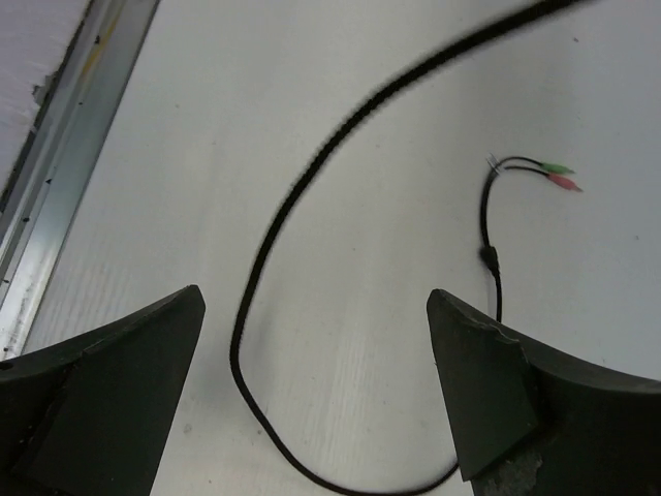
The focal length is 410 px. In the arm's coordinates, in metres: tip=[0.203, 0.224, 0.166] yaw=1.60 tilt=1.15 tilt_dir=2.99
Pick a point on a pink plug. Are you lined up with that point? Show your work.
Pink plug: pixel (558, 176)
Where the gripper would land if lowered straight down: (241, 322)
Gap right in the picture ≈ 0.319 m
Gap up in the picture ≈ 0.162 m
Picture right, in the arm's axes = (cos(yaw), sin(yaw)) = (cos(1.60), sin(1.60)) = (-0.029, 1.000)
Picture up, in the arm's axes = (-sin(yaw), cos(yaw)) = (-1.000, -0.029)
Move = gap right * picture right + gap up * picture up = 0.319 * (-0.029, 1.000) + 0.162 * (-1.000, -0.029) = (-0.171, 0.314) m
Goal = tip + move = (0.203, 0.224) + (-0.171, 0.314) = (0.032, 0.538) m
Distance to move = sqrt((-0.171)^2 + 0.314^2) = 0.358 m
Lined up (within 0.02 m)? 0.358 >= 0.02, so no
